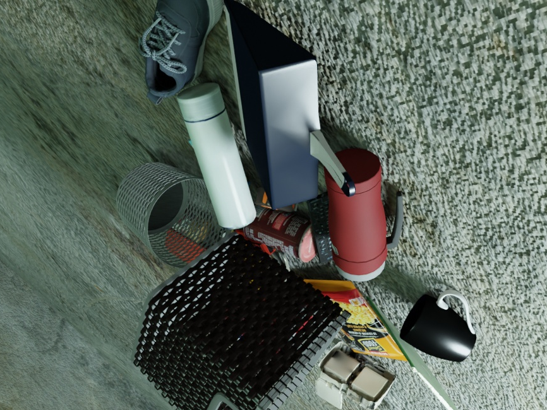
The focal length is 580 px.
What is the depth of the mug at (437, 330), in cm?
91.7
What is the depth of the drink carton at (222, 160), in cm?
97.2
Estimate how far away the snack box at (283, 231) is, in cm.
98.7
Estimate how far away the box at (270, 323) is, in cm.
119.5
